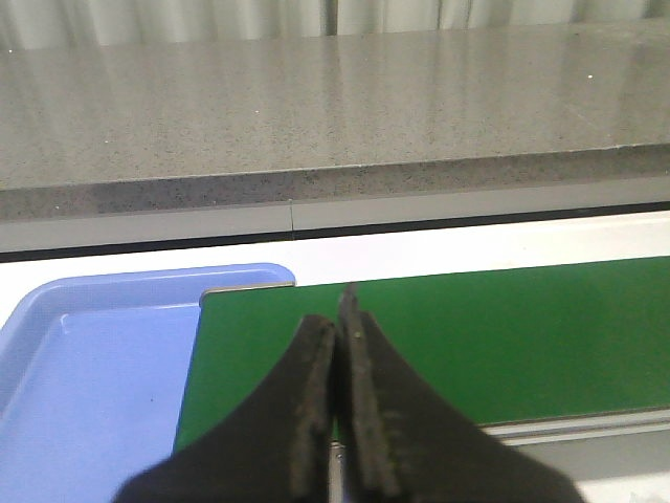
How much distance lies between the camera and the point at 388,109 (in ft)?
2.380

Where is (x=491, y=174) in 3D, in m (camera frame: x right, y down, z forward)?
(0.179, -0.062, 0.594)

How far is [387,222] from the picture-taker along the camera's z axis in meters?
0.630

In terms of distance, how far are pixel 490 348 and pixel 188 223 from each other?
1.239ft

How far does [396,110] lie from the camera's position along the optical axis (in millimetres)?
720

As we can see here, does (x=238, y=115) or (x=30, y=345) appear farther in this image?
(x=238, y=115)

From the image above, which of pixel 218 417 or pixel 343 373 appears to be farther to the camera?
pixel 218 417

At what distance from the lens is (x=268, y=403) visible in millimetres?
79

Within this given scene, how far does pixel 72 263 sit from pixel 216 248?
0.161m

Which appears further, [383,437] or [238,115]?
[238,115]

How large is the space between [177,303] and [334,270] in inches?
6.60

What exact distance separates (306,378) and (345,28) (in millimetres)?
1145

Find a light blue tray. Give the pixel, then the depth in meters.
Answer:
[94, 356], 0.469 meters

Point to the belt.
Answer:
(470, 334)

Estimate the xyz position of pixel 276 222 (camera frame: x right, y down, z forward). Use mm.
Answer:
(-71, -7, 615)

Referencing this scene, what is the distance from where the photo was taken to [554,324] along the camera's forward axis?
0.389 meters

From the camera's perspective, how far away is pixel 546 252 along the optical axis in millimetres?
580

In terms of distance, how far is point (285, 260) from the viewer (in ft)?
1.917

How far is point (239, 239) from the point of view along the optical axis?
0.623 metres
